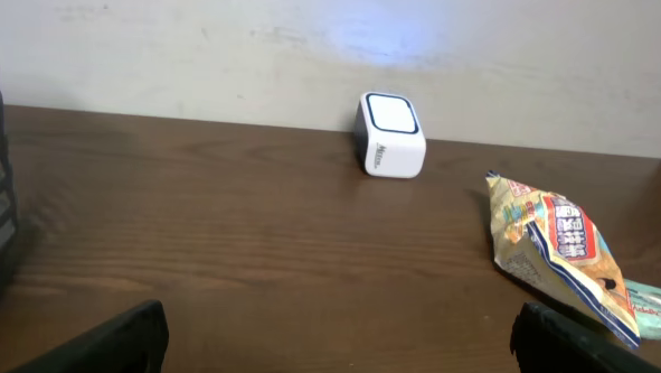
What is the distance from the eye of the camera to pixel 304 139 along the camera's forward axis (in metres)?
0.595

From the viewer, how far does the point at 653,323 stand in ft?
1.085

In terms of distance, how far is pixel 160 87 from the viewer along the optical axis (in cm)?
55.1

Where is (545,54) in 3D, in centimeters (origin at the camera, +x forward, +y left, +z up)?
(64.2, -38.6, 23.7)

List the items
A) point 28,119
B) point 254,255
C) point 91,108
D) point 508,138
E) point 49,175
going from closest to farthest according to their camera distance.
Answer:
point 254,255, point 49,175, point 28,119, point 91,108, point 508,138

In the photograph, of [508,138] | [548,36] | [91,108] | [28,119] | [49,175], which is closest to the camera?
[49,175]

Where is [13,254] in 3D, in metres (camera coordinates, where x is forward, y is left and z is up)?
(0.303, 0.262, -0.057)

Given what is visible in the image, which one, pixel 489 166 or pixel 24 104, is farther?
pixel 489 166

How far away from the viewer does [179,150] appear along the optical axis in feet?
1.629

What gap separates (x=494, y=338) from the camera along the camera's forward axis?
312 millimetres

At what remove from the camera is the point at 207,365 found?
25.1 centimetres

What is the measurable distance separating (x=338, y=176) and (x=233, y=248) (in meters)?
0.203

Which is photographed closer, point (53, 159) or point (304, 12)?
point (53, 159)

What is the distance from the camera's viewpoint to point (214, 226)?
37.6 cm

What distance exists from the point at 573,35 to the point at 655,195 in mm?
337

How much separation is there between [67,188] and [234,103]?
0.270 metres

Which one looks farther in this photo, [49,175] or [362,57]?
[362,57]

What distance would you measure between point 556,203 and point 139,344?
401mm

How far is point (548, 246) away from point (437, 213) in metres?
0.149

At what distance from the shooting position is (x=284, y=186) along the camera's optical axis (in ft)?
1.525

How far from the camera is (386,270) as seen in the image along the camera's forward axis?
0.364 metres

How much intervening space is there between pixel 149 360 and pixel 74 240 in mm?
303

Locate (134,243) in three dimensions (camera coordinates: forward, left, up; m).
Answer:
(0.337, 0.181, -0.053)
